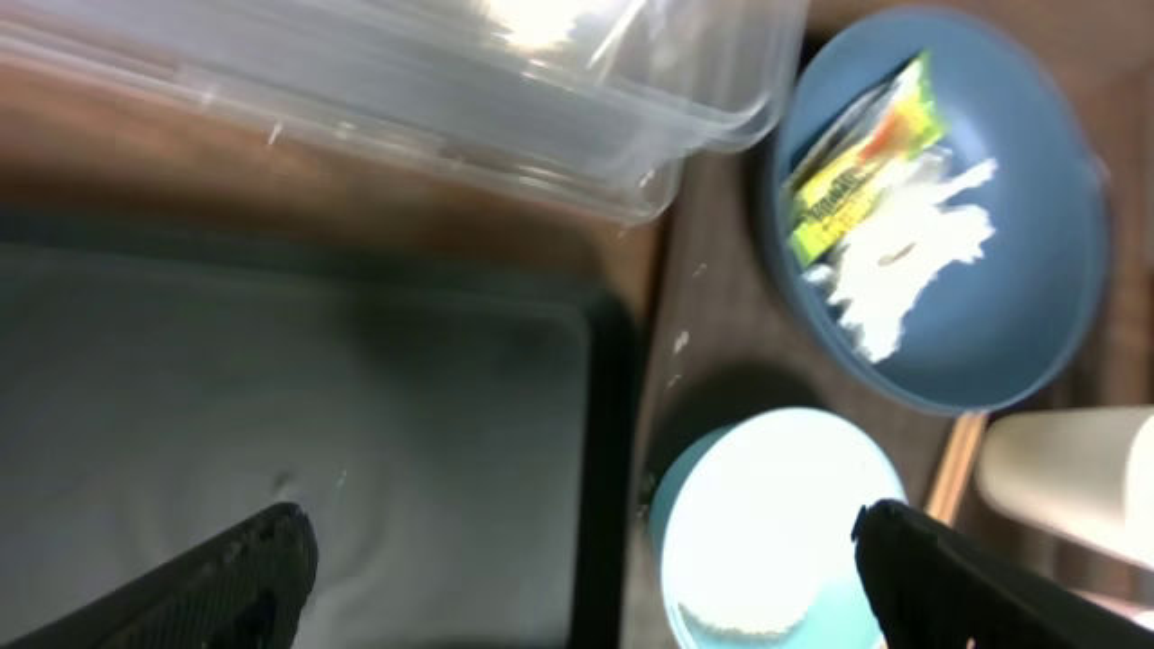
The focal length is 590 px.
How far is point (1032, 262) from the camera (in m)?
0.33
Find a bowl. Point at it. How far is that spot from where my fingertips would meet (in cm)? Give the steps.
Where the fingertips would meet: at (575, 533), depth: about 9.5 cm
Bowl: at (999, 318), depth: about 32.7 cm
Ahead = object depth - fingertip depth = 32.7 - 9.5 = 23.2 cm
Right of the fingertips: about 23.6 cm
Down from the fingertips: about -3.8 cm
Straight-line distance = sqrt(ahead^2 + right^2 + down^2) = sqrt(23.2^2 + 23.6^2 + (-3.8)^2) = 33.3 cm
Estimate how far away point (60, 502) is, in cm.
21.1
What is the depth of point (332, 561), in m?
0.24
